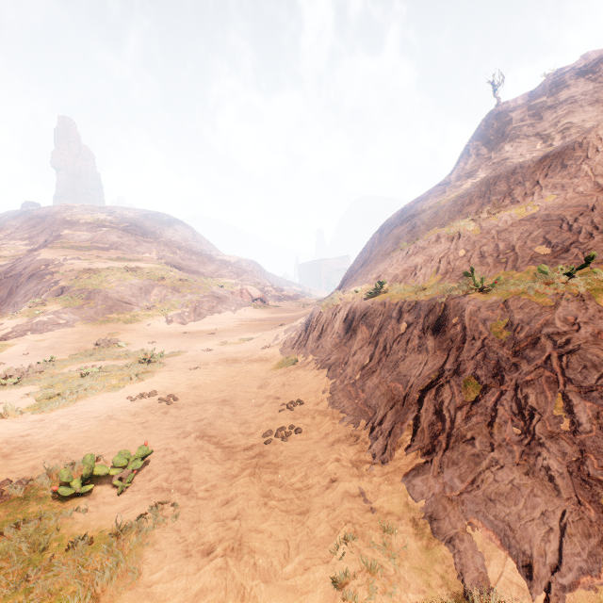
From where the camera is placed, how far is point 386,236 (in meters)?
30.1

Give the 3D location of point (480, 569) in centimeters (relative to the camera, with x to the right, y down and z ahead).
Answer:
(159, 238, 268)

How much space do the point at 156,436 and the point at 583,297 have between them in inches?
316

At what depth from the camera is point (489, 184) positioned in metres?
14.6

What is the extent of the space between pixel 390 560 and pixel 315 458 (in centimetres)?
208

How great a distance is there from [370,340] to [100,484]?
6.44 meters

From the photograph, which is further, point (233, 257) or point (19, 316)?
point (233, 257)

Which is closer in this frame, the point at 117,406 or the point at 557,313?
the point at 557,313

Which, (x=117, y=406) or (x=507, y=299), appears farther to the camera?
(x=117, y=406)

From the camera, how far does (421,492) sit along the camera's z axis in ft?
11.7

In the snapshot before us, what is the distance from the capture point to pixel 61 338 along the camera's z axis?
66.7 ft

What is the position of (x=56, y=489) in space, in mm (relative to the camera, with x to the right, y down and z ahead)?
(-3507, 2686, 4309)

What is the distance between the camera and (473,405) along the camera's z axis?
4094 millimetres

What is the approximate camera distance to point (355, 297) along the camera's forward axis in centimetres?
1136

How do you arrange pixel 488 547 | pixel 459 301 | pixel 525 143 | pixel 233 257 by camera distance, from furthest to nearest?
pixel 233 257
pixel 525 143
pixel 459 301
pixel 488 547

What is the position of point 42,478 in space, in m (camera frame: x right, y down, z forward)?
(-4.26, 2.91, 4.96)

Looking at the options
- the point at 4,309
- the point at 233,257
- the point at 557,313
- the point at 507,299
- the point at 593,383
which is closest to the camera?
the point at 593,383

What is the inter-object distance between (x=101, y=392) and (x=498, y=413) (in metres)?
10.7

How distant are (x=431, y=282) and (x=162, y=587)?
31.3ft

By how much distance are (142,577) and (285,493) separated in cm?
181

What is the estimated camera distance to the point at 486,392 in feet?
13.6

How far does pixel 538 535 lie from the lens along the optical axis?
2686 millimetres

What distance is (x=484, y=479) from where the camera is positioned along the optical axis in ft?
10.7
